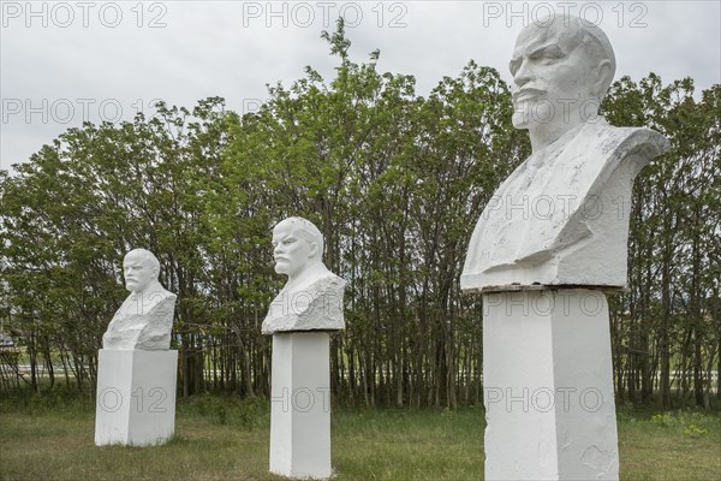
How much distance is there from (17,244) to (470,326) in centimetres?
924

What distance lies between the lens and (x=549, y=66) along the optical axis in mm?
3646

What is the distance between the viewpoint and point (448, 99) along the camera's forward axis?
43.0ft

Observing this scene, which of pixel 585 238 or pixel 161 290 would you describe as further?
pixel 161 290

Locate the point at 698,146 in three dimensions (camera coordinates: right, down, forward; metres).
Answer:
(6.01, -1.68, 12.98)

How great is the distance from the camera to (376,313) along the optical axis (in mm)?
13867

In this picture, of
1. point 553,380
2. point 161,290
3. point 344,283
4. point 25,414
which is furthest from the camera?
point 25,414

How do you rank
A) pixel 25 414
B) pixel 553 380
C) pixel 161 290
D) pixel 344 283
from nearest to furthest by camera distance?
pixel 553 380 → pixel 344 283 → pixel 161 290 → pixel 25 414

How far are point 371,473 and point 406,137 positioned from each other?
275 inches

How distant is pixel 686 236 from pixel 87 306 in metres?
11.7

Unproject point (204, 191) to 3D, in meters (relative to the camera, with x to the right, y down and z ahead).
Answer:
(-2.79, -0.87, 13.09)

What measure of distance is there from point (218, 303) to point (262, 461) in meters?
7.64

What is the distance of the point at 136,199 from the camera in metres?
14.8

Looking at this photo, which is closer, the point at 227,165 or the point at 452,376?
the point at 227,165

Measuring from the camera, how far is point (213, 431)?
10391 mm

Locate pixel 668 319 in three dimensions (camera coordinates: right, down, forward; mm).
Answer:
(5703, 1456, 13523)

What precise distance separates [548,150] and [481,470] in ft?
14.1

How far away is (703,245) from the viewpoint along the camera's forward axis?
13219mm

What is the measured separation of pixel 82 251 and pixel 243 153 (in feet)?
15.8

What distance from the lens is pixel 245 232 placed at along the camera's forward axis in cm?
1124

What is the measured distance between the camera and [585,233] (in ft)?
11.2

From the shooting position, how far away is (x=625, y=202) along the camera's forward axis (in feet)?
11.6

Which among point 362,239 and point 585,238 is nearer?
point 585,238
